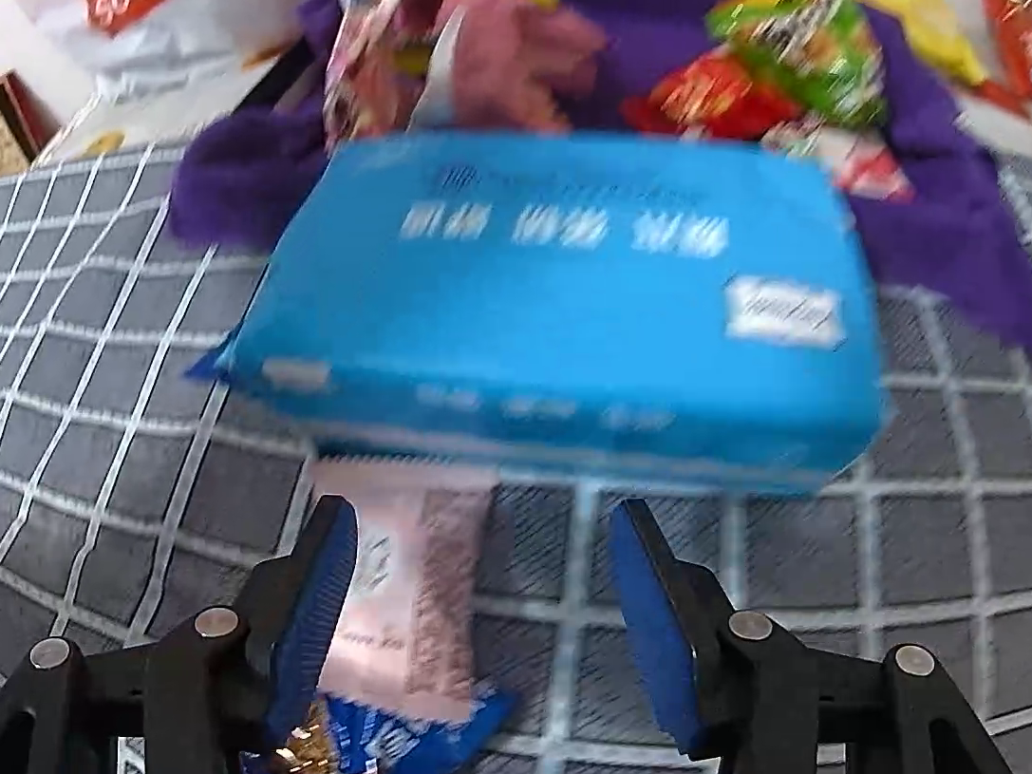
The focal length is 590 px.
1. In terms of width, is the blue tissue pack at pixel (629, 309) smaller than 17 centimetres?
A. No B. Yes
B.
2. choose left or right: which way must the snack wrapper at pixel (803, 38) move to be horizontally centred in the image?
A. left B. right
A.
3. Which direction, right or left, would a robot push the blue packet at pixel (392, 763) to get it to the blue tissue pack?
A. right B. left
A.
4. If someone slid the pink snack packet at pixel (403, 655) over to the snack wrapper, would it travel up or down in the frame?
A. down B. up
B.
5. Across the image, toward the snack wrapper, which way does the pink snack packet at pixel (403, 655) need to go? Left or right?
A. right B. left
A.
